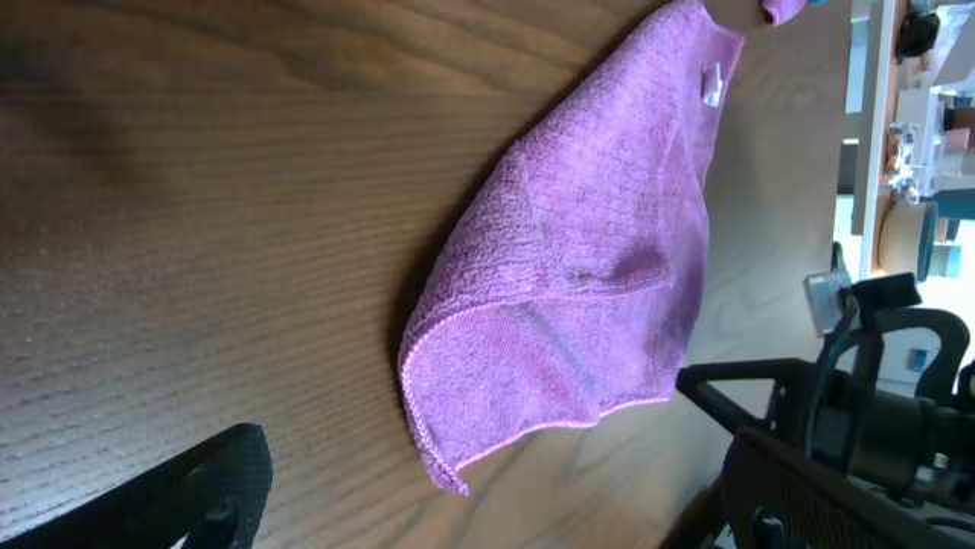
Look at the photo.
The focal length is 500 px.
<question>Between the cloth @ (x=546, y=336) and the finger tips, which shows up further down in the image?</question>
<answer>the finger tips</answer>
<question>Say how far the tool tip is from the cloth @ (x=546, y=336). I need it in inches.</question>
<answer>6.6 inches</answer>
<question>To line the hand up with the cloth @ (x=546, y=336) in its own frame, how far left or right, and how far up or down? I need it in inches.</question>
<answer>right: 1.2 inches / down: 2.8 inches</answer>
